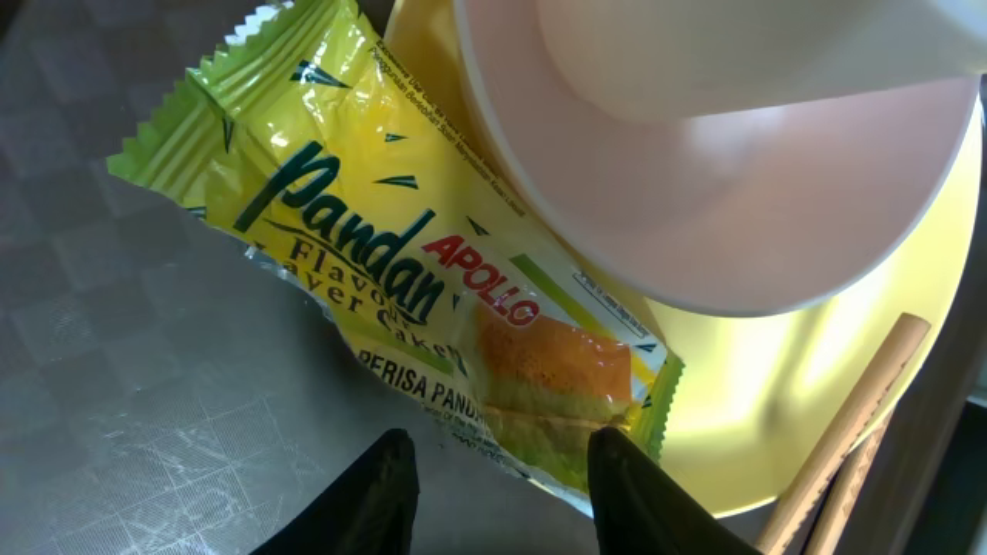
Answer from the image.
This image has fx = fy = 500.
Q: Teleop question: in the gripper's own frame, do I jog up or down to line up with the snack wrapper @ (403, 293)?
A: For pointing at the snack wrapper @ (403, 293), the required vertical shift in gripper coordinates is up.
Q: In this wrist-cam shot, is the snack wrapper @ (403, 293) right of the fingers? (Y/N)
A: N
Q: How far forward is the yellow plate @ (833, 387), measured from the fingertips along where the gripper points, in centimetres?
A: Along the gripper's pointing direction, the yellow plate @ (833, 387) lies ahead of the fingertips by 5.5 cm.
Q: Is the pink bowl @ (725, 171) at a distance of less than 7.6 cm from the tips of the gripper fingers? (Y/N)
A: N
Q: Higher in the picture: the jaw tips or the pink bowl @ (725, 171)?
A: The pink bowl @ (725, 171) is higher in the picture.
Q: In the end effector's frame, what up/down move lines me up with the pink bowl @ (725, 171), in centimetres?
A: The TCP, moving up or down in the end effector's frame to center on the pink bowl @ (725, 171), needs to go 3.8 cm up.
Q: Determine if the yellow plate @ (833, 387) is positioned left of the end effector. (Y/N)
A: N
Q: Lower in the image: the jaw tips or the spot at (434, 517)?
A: The spot at (434, 517) is lower in the image.
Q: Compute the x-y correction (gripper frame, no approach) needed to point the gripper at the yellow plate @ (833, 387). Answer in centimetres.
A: To center the yellow plate @ (833, 387) on the tool axis, the gripper moves 10.7 cm to the right and 2.8 cm down.
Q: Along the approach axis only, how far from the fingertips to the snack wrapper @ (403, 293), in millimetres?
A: To be level with the snack wrapper @ (403, 293), the gripper must still advance 16 mm.
